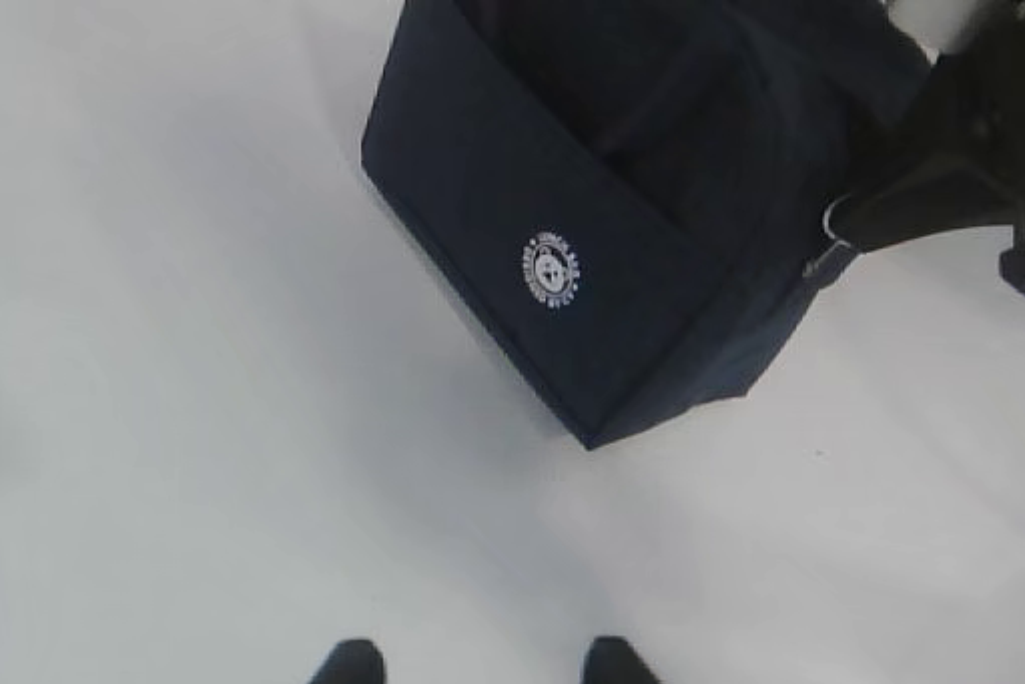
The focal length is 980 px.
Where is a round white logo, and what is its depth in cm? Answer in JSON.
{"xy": [556, 267], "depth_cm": 44.3}
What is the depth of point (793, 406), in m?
0.553
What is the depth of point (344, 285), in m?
0.534
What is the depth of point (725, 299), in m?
0.373
